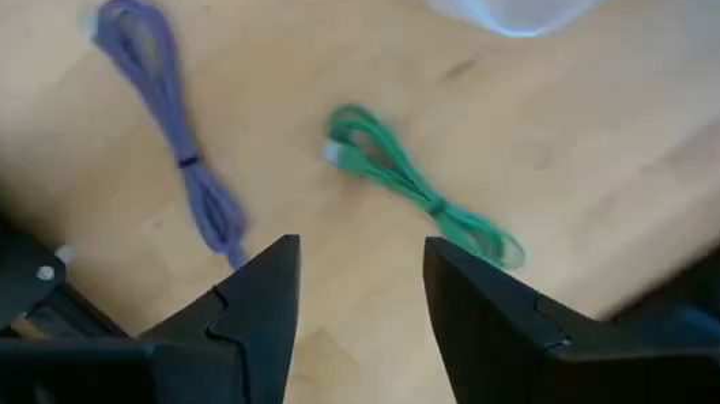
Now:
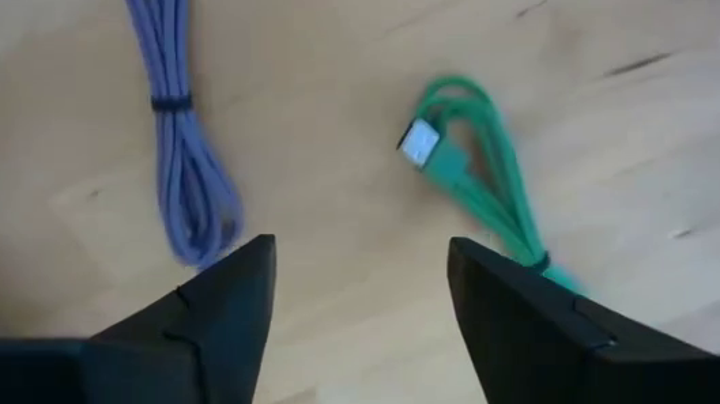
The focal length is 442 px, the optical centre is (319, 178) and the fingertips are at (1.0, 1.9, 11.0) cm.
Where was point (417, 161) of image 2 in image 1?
[334, 162]
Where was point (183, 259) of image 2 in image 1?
[216, 252]
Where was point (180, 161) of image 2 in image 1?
[200, 194]
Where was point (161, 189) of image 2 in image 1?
[193, 212]
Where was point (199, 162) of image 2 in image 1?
[212, 193]
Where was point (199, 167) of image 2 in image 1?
[212, 196]
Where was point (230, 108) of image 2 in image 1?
[222, 156]
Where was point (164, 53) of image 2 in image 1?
[177, 134]
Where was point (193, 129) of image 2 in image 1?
[204, 173]
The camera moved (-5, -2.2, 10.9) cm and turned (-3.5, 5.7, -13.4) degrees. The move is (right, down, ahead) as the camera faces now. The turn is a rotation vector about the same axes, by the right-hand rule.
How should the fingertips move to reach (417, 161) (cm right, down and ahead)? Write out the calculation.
In image 1: (334, 162)
Lens distortion: small
Without the rotation = (334, 162) rotated by (3.5, -5.7, 13.4) degrees = (297, 134)
Shift in x = 297 − 417 = -120 px
Pixels from centre = 297 − 319 = -22 px
Depth = (focal length × move right − pixels from centre × move ahead) / shift = (442 × (-5) − (-22) × 10.9) / (-120) = (-2210 − (-239.8)) / (-120) = -1970.2 / (-120) = 16.4 cm
Right of the camera = (x − centre x) × depth / focal length = (417 − 319) × 16.4 / 442 = 3.6 cm
Down from the camera = (y − centre y) × depth / focal length = (161 − 178) × 16.4 / 442 = -0.6 cm
From the fingertips = (right, down, depth) − fingertips = (3.6, -0.6, 16.4) − (1.0, 1.9, 11.0) = (2.6, -2.5, 5.4) cm
If I closed now, would that point be between the fingertips? no
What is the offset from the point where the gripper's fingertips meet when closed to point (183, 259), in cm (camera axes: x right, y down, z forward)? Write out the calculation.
In image 1: (216, 252)
Lens distortion: small
Without the rotation = (216, 252) rotated by (3.5, -5.7, 13.4) degrees = (158, 195)
Shift in y = 195 − 259 = -64 px
Pixels from centre = 195 − 178 = 17 px
Depth = (focal length × move down − pixels from centre × move ahead) / shift = (442 × (-2.2) − 17 × 10.9) / (-64) = (-972.4 − 185.3) / (-64) = -1157.7 / (-64) = 18.1 cm
Right of the camera = (x − centre x) × depth / focal length = (183 − 319) × 18.1 / 442 = -5.6 cm
Down from the camera = (y − centre y) × depth / focal length = (259 − 178) × 18.1 / 442 = 3.3 cm
From the fingertips = (right, down, depth) − fingertips = (-5.6, 3.3, 18.1) − (1.0, 1.9, 11.0) = (-6.6, 1.4, 7.1) cm
If I closed now, would that point be between the fingertips? no
